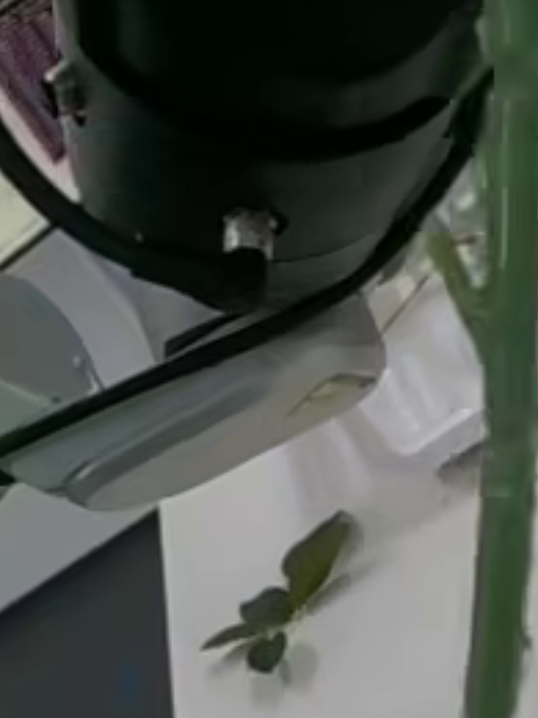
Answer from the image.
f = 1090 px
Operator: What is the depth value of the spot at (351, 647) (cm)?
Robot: 61.0
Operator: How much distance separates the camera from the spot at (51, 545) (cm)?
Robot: 276.6
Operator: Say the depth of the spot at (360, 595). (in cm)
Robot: 64.9
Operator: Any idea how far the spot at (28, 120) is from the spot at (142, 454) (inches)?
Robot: 73.0
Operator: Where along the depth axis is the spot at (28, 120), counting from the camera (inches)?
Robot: 81.6
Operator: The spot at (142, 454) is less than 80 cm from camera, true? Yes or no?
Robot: Yes.
